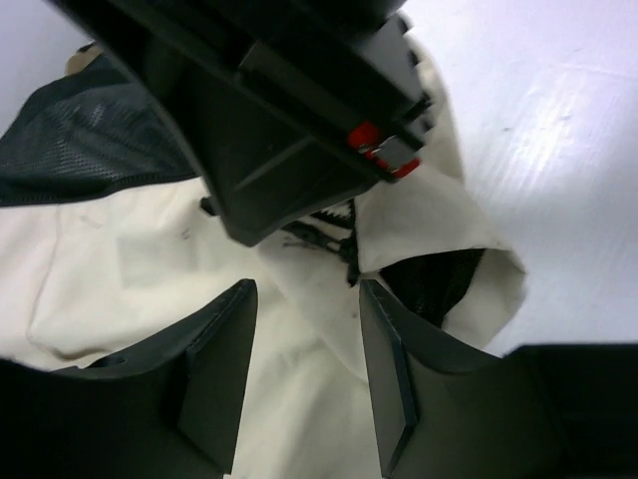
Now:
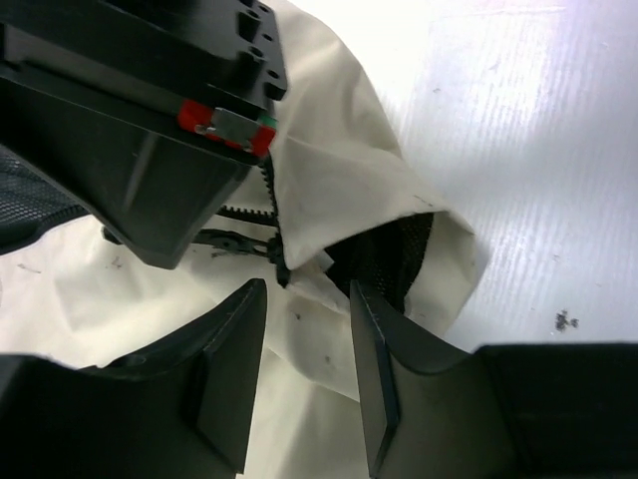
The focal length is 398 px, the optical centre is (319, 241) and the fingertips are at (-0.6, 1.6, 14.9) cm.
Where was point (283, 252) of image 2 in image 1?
[357, 255]
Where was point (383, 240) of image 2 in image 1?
[435, 261]
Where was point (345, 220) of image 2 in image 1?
[422, 238]
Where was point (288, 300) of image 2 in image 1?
[348, 300]
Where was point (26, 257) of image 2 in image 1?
[90, 211]
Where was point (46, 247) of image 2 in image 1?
[114, 206]
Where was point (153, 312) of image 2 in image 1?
[206, 285]
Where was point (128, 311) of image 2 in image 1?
[181, 280]
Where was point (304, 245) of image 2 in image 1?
[381, 253]
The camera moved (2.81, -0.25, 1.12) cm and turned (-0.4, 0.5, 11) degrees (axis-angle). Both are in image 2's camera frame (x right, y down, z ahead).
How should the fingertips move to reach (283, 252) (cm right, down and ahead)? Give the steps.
In image 1: (357, 255)
Lens distortion: small
Without the rotation = (357, 255) rotated by (0.4, -0.5, -11) degrees = (355, 245)
Shift in x = 355 - 283 = 72 px
Pixels from centre = 355 - 319 = 36 px
Depth = (focal length * move right - pixels from centre * move ahead) / shift = (398 * 2.81 - 36 * 1.12) / 72 = (1118.38 - 40.32) / 72 = 1078.06 / 72 = 15.0 cm
Right of the camera = (x - centre x) * depth / focal length = (283 - 319) * 15.0 / 398 = -1.4 cm
Down from the camera = (y - centre y) * depth / focal length = (252 - 241) * 15.0 / 398 = 0.4 cm
From the fingertips = (right, down, depth) - fingertips = (-1.4, 0.4, 15.0) - (-0.6, 1.6, 14.9) = (-0.8, -1.2, 0.1) cm
Between the fingers? maybe
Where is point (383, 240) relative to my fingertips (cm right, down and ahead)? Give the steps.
In image 1: (435, 261)
Lens distortion: small
Without the rotation = (435, 261) rotated by (0.4, -0.5, -11) degrees = (433, 236)
Shift in x = 433 - 383 = 50 px
Pixels from centre = 433 - 319 = 114 px
Depth = (focal length * move right - pixels from centre * move ahead) / shift = (398 * 2.81 - 114 * 1.12) / 50 = (1118.38 - 127.68) / 50 = 990.7 / 50 = 19.8 cm
Right of the camera = (x - centre x) * depth / focal length = (383 - 319) * 19.8 / 398 = 3.2 cm
Down from the camera = (y - centre y) * depth / focal length = (240 - 241) * 19.8 / 398 = 0.0 cm
From the fingertips = (right, down, depth) - fingertips = (3.2, 0.0, 19.8) - (-0.6, 1.6, 14.9) = (3.8, -1.6, 4.9) cm
Between the fingers? no
